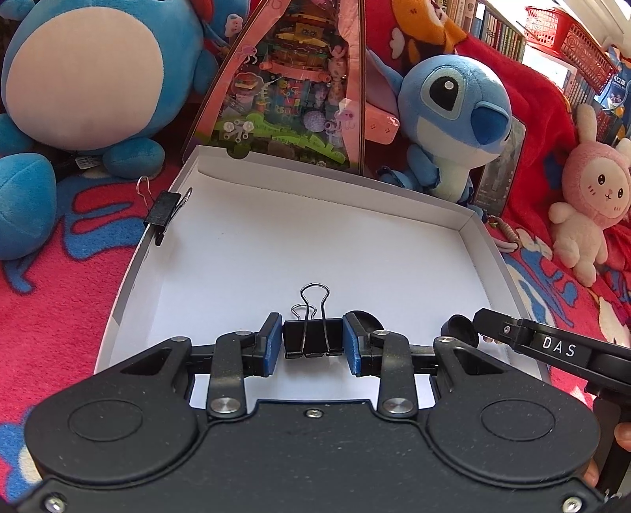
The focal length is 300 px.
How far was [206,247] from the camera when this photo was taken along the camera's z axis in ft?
0.66

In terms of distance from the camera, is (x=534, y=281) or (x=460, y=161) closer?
(x=460, y=161)

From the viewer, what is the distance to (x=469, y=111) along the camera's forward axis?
228mm

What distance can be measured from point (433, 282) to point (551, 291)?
9.60 inches

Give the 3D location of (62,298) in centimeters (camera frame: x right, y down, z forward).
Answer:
(-16.1, 3.2, 13.6)

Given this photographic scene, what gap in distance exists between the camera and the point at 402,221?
0.968 ft

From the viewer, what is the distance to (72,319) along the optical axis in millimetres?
131

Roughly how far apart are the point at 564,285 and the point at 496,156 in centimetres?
25.3

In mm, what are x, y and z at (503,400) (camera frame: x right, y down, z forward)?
(46, 37, 54)

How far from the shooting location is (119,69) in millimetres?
151

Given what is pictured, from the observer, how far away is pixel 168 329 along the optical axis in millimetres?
152

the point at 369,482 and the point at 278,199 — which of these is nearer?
the point at 369,482

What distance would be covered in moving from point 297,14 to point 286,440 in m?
0.27

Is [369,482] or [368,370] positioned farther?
[368,370]

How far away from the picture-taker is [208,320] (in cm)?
16.5

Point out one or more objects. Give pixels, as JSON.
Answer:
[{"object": "red plastic basket", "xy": [571, 36]}, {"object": "cream belly", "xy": [86, 78]}]

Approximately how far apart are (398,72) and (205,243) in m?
0.29

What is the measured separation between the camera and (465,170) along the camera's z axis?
0.29 meters
